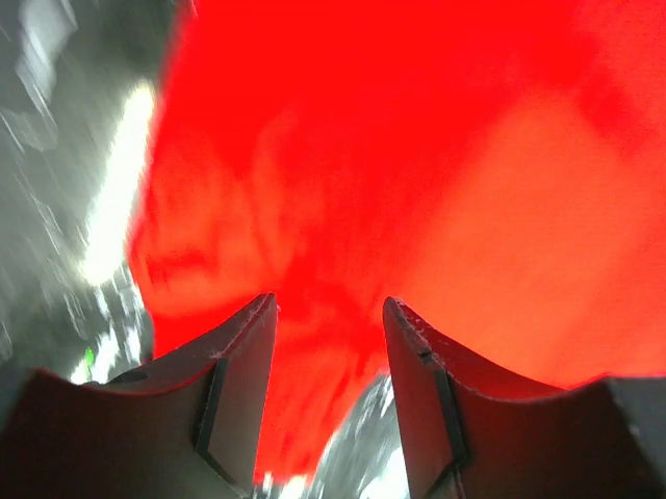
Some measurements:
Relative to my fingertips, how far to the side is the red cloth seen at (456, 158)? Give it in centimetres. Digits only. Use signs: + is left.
-8.2
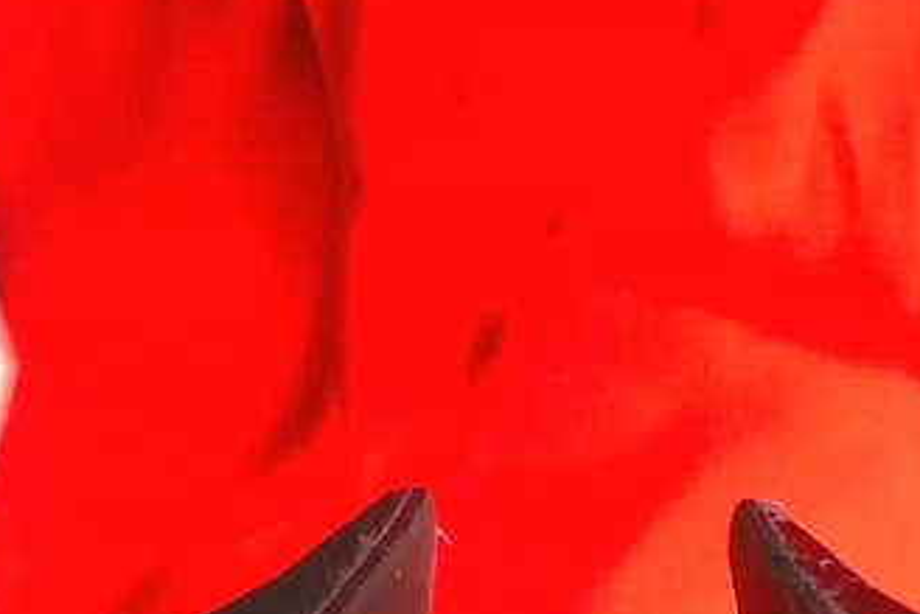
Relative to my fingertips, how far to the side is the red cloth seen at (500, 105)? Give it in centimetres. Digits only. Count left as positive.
1.5
